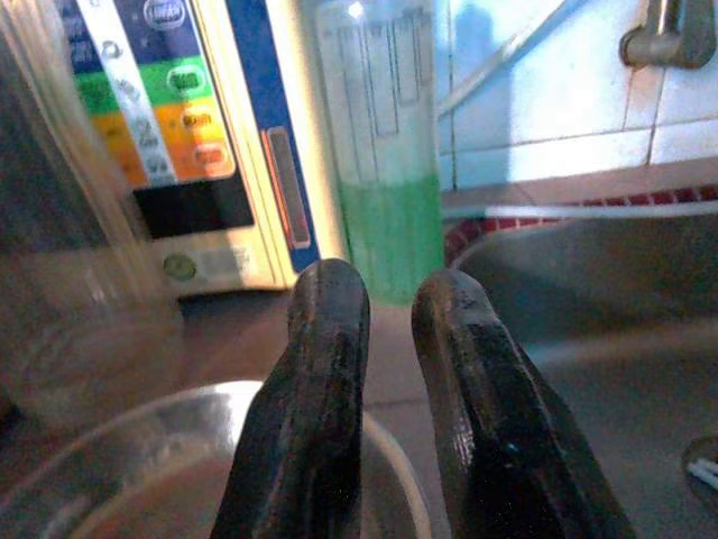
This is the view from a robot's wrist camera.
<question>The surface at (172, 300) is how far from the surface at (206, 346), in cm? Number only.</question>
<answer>3.6</answer>
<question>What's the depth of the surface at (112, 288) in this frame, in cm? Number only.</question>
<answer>24.4</answer>
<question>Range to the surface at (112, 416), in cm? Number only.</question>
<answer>24.2</answer>
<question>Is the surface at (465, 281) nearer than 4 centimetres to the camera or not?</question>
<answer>no</answer>
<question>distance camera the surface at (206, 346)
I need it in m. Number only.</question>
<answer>0.283</answer>
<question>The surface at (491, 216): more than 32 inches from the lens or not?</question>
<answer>no</answer>
